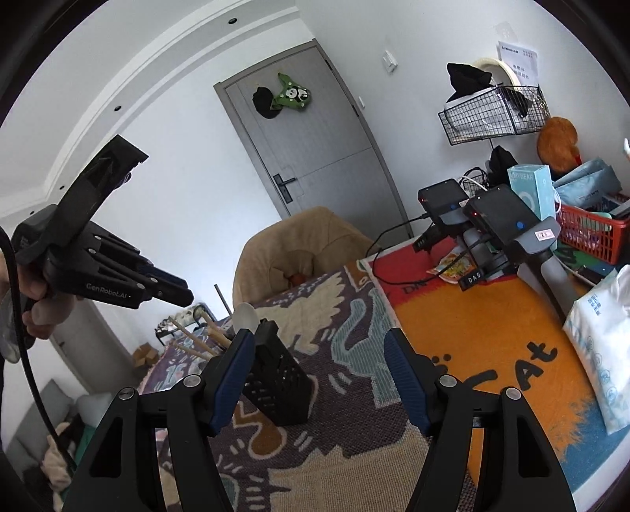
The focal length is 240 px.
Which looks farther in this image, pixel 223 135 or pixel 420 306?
pixel 223 135

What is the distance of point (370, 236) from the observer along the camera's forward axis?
1.860 meters

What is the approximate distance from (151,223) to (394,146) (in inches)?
80.23

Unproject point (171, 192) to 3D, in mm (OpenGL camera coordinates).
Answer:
(-1224, 660, -1678)

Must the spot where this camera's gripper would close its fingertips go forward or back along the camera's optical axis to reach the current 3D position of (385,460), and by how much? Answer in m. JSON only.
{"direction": "forward", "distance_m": 0.041}

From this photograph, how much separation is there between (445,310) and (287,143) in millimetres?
1654

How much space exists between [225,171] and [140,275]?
5.790ft

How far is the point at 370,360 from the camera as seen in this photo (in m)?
0.305

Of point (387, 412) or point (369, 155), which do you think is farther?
point (369, 155)

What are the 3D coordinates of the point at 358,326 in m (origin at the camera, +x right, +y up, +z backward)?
(0.065, -0.090, -0.387)

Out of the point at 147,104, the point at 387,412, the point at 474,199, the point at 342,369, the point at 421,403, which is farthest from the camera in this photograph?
the point at 147,104

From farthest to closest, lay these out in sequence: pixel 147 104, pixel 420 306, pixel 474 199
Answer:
pixel 147 104 → pixel 420 306 → pixel 474 199

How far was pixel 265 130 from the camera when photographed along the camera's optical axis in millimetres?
1539

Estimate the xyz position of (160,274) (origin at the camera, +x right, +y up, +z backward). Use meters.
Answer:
(-0.150, -0.003, -0.194)

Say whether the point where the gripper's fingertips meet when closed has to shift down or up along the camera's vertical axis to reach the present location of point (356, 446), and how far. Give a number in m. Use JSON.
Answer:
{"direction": "down", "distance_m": 0.143}

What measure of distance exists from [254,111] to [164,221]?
118.4 centimetres

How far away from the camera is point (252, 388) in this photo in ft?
0.775

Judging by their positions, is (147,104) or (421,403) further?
(147,104)

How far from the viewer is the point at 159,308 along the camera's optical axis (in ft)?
6.908

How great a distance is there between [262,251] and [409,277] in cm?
56.1

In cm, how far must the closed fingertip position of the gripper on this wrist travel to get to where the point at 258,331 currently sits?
14.5

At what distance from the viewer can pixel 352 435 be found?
0.214m

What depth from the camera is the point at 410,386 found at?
0.250 feet

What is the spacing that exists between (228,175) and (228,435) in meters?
1.780

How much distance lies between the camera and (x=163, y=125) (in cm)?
145.2

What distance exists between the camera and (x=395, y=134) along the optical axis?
3.810 ft

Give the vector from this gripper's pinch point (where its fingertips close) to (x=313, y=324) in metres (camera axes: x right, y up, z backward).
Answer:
(-0.011, -0.066, -0.327)
